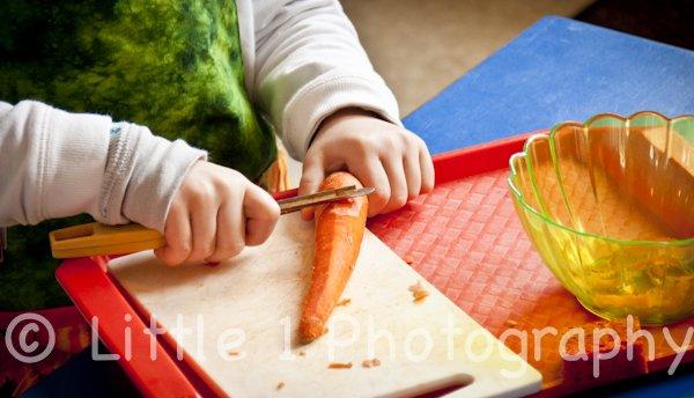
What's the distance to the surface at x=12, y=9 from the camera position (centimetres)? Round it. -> 80
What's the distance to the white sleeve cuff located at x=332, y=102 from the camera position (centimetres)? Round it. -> 85
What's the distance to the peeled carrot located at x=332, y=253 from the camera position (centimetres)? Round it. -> 73
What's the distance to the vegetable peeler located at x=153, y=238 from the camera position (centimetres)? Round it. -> 74
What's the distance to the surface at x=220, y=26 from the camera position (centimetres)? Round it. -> 89
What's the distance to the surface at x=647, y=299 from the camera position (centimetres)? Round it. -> 68
